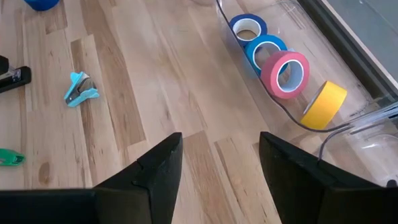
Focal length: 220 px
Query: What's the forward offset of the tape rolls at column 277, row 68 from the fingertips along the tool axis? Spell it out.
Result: eighteen centimetres
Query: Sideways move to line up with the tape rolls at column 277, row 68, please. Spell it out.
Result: right eight centimetres
